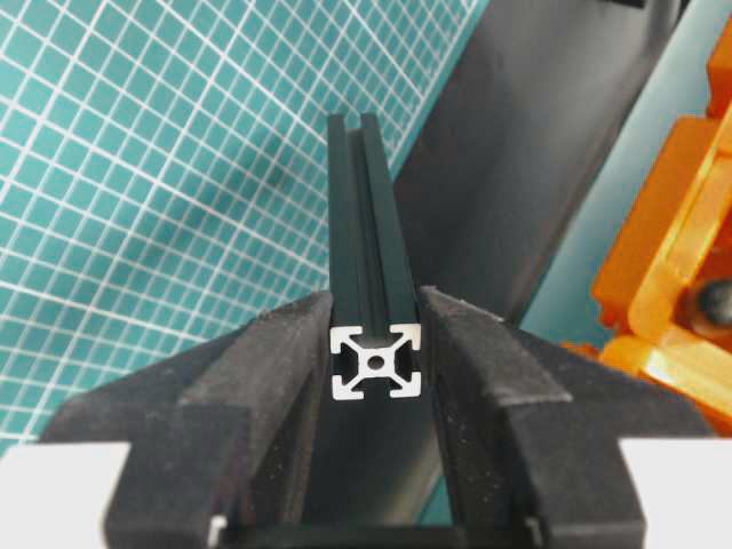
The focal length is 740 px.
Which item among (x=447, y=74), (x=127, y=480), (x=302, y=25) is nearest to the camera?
(x=127, y=480)

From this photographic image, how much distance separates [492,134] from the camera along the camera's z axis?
41.6cm

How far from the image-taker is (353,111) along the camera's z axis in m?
0.322

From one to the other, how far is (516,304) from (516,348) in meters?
0.428

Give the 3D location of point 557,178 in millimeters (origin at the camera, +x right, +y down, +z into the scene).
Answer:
(131, -71, 498)

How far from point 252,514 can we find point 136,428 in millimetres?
16

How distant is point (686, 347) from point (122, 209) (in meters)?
0.199

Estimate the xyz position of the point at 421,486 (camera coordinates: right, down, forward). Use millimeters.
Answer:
(41, 136, 503)

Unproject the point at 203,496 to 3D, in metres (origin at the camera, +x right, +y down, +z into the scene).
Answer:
(-0.015, 0.019, 0.068)

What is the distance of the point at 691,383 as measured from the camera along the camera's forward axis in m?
0.255

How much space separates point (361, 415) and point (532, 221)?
0.585 ft

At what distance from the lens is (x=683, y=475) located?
0.079 meters

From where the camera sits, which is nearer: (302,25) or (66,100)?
(66,100)

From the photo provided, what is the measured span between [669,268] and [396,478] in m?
0.263

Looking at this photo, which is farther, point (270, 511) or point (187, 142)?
point (187, 142)

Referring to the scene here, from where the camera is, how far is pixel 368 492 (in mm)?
458

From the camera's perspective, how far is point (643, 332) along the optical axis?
25.7cm

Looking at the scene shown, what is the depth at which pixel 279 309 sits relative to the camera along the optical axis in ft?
0.424

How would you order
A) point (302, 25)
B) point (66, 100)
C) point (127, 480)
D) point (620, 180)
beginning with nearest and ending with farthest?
point (127, 480), point (66, 100), point (302, 25), point (620, 180)

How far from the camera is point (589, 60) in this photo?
1.542ft

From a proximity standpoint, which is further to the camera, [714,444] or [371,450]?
[371,450]

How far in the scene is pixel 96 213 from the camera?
0.800 feet

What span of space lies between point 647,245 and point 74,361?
0.693 feet
